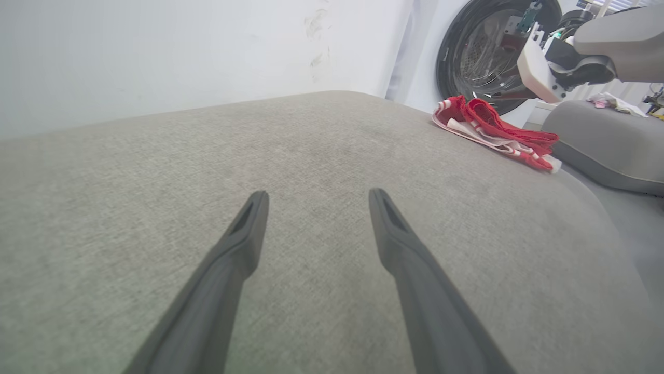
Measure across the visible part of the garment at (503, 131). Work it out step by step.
Physical span ≈ 16.5 cm
Edges: (438, 103), (550, 152)
Apparent span = √((550 − 438)² + (152 − 103)²) = 122 px
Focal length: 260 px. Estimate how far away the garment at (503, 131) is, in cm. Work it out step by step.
Distance = focal length × physical span / apparent span = 260 × 16.5 / 122 = 35.2 cm
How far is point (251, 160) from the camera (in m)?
0.204
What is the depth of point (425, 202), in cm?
19.7
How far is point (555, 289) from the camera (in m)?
0.155
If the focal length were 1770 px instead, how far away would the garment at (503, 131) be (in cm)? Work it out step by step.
Distance = focal length × physical span / apparent span = 1770 × 16.5 / 122 = 239.4 cm
